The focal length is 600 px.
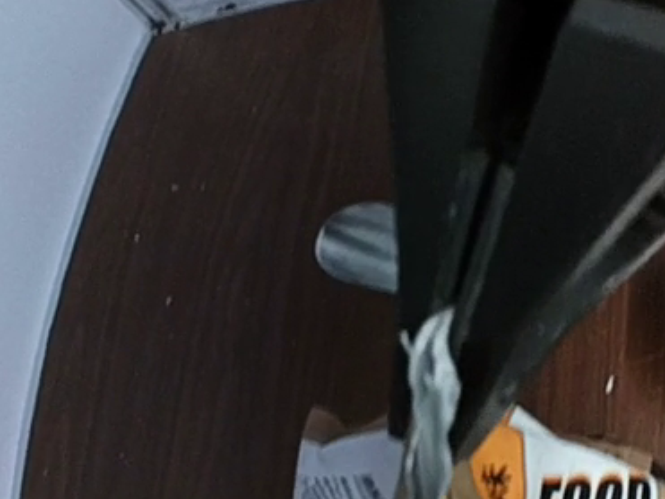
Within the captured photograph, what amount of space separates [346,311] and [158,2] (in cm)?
51.2

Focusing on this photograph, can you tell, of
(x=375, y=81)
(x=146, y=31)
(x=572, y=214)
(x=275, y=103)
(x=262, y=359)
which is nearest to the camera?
(x=572, y=214)

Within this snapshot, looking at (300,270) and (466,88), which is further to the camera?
(300,270)

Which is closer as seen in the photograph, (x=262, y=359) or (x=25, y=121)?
(x=262, y=359)

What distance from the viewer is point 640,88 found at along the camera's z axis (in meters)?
0.061

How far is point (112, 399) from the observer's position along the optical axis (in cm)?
50.2

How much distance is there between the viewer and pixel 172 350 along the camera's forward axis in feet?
1.605

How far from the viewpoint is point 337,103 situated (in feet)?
1.680

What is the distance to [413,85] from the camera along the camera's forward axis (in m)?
0.083

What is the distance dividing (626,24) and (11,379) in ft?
2.092

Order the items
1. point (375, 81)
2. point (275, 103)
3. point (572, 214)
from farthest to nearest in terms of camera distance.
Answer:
point (275, 103) → point (375, 81) → point (572, 214)

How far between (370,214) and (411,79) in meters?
0.295

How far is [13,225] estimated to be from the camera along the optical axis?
0.573m

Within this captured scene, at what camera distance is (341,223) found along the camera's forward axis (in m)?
0.380

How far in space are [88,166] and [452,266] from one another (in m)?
0.653

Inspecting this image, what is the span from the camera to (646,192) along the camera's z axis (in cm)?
6.5

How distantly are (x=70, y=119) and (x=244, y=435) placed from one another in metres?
0.419

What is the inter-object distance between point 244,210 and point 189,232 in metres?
0.060

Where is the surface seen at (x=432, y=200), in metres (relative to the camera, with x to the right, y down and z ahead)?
(0.014, -0.007, 0.084)

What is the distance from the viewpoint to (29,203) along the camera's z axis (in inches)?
23.22

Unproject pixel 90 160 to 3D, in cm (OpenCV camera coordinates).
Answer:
(-28.1, -10.5, 66.0)

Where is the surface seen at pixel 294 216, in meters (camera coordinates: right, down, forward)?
(-0.030, -0.026, 0.483)

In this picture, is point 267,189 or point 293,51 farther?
point 293,51
